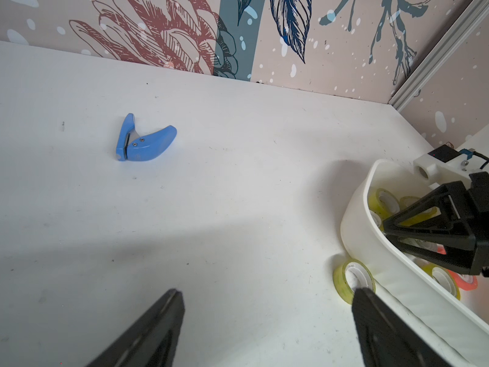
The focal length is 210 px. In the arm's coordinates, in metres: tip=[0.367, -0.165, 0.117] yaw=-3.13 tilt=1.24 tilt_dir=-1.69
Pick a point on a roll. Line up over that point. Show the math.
Roll: pixel (351, 276)
Going straight down, the gripper lands at: (223, 333)
Gap right in the image ≈ 0.143 m
Gap up in the image ≈ 0.058 m
Image right, in the arm's axes = (cos(yaw), sin(yaw)) = (cos(-3.13), sin(-3.13)) = (-1.000, -0.012)
Image up, in the arm's axes = (-sin(yaw), cos(yaw)) = (0.012, -1.000)
Move = gap right × image right + gap up × image up = 0.143 × (-1.000, -0.012) + 0.058 × (0.012, -1.000) = (-0.142, -0.060) m
Target = tip + move = (0.367, -0.165) + (-0.142, -0.060) = (0.225, -0.225) m
Distance to move = √((-0.142)² + (-0.060)²) = 0.154 m
Lined up before moving (within 0.02 m)? 0.154 ≥ 0.02, so no
